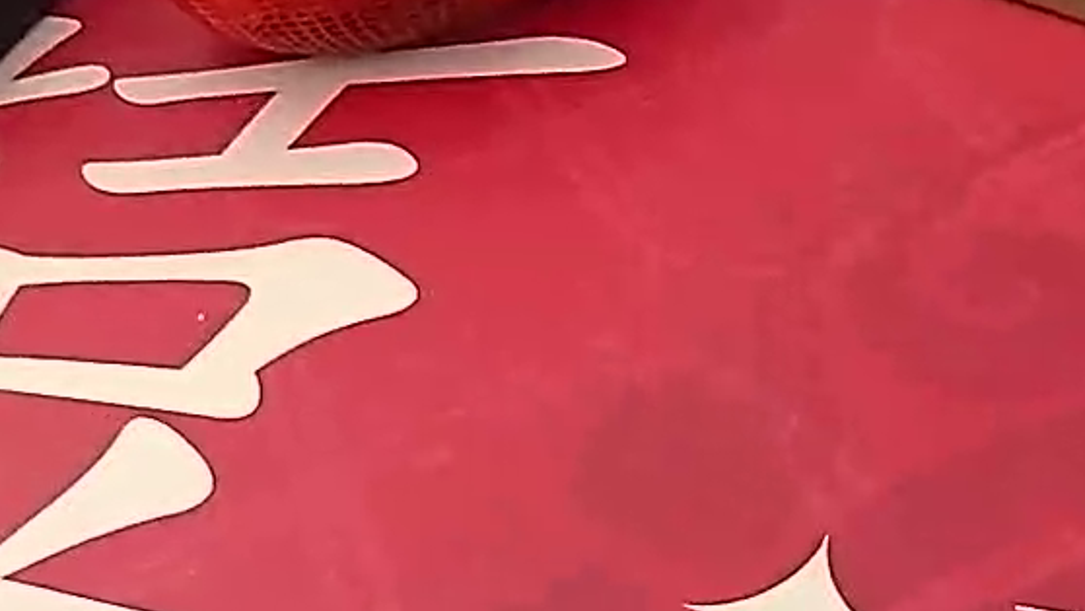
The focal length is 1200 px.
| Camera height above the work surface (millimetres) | 136 |
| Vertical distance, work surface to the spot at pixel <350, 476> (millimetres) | 0 |
